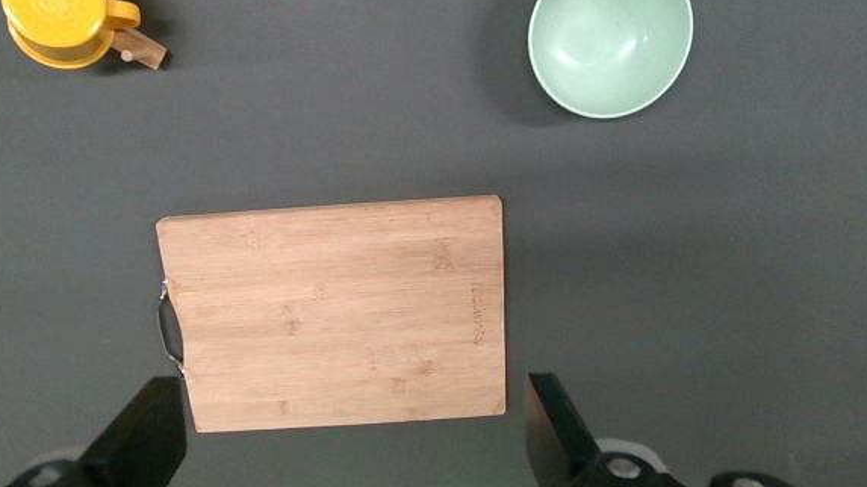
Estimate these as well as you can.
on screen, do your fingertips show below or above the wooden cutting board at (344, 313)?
Below
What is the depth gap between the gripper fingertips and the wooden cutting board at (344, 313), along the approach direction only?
Approximately 41 centimetres
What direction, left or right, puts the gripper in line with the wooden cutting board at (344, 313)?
Left
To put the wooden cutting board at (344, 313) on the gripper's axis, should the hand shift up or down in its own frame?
Down
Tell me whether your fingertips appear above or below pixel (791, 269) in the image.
Below
